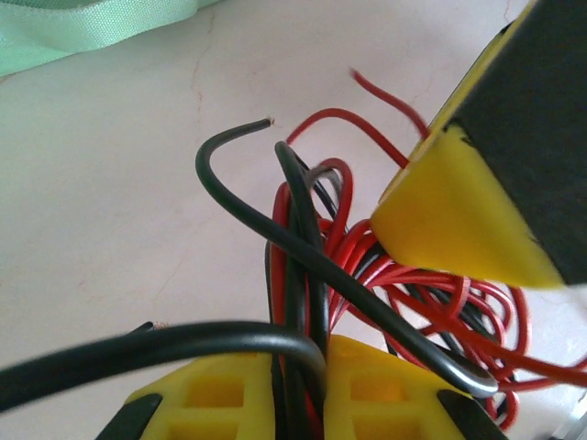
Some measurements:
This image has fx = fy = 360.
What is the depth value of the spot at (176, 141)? 9.5 inches.
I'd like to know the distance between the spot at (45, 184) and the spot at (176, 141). 3.3 inches.
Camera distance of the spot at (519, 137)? 2.2 inches.
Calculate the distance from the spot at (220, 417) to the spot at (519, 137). 2.6 inches.
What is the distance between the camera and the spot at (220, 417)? 2.3 inches.
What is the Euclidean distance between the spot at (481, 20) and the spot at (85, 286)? 14.9 inches.
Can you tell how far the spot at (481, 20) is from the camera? 12.6 inches.
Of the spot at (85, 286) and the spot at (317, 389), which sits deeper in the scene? The spot at (85, 286).
